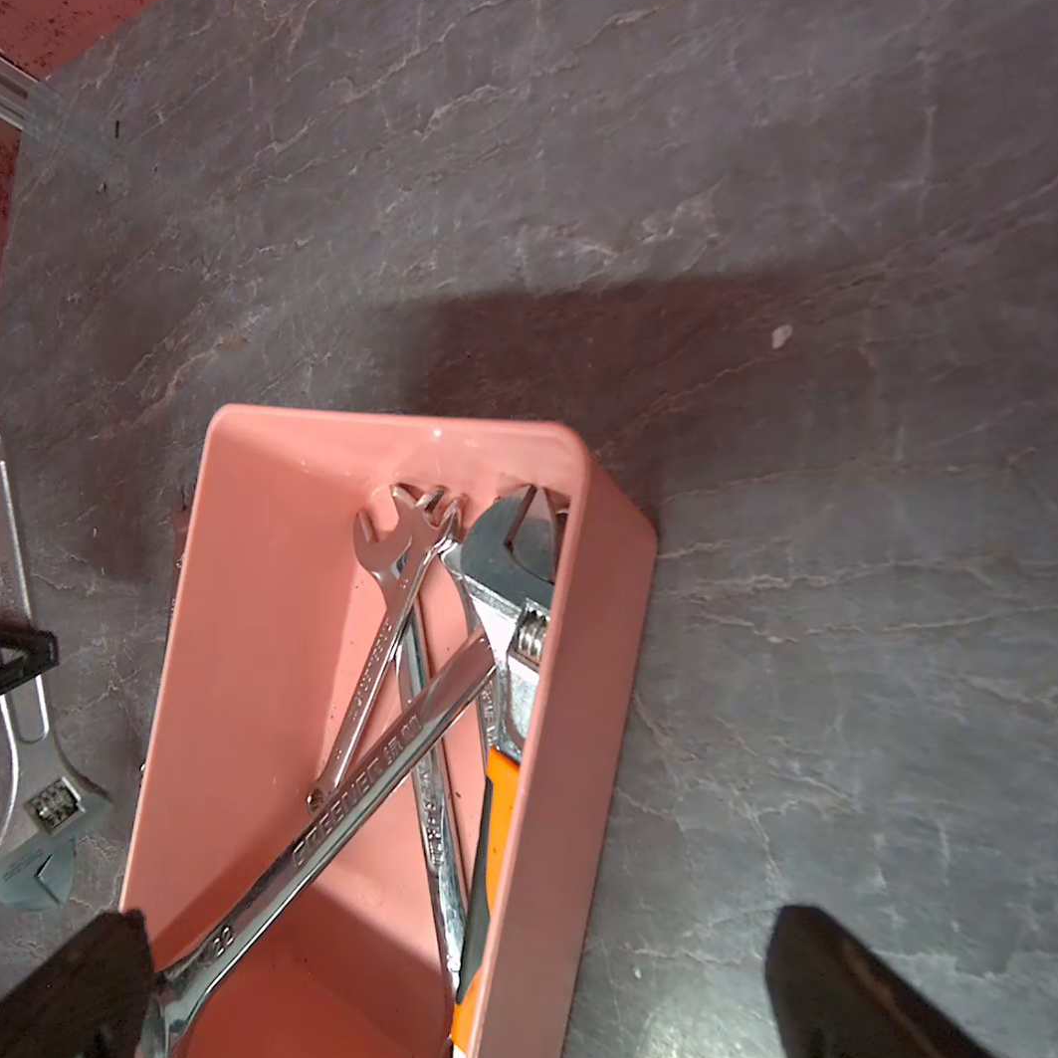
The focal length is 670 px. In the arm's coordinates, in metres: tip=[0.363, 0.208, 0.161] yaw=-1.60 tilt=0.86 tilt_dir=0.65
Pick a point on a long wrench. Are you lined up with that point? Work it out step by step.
Long wrench: at (191, 977)
Where the gripper would land if lowered straight down: (730, 813)
Gap right in the image ≈ -0.161 m
Gap up in the image ≈ -0.057 m
Image right, in the arm's axes = (cos(yaw), sin(yaw)) = (cos(-1.60), sin(-1.60)) = (-0.029, -1.000)
Image up, in the arm's axes = (-sin(yaw), cos(yaw)) = (1.000, -0.029)
Move = gap right × image right + gap up × image up = -0.161 × (-0.029, -1.000) + (-0.057) × (1.000, -0.029) = (-0.052, 0.163) m
Target = tip + move = (0.363, 0.208) + (-0.052, 0.163) = (0.311, 0.371) m
Distance to move = √((-0.052)² + 0.163²) = 0.171 m
Lined up (within 0.02 m)? 0.171 ≥ 0.02, so no
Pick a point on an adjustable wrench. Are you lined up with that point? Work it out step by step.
Adjustable wrench: at (58, 803)
Where the gripper would land if lowered straight down: (730, 813)
Gap right in the image ≈ -0.337 m
Gap up in the image ≈ -0.022 m
Image right, in the arm's axes = (cos(yaw), sin(yaw)) = (cos(-1.60), sin(-1.60)) = (-0.029, -1.000)
Image up, in the arm's axes = (-sin(yaw), cos(yaw)) = (1.000, -0.029)
Move = gap right × image right + gap up × image up = -0.337 × (-0.029, -1.000) + (-0.022) × (1.000, -0.029) = (-0.012, 0.338) m
Target = tip + move = (0.363, 0.208) + (-0.012, 0.338) = (0.351, 0.546) m
Distance to move = √((-0.012)² + 0.338²) = 0.338 m
Lined up (within 0.02 m)? 0.338 ≥ 0.02, so no
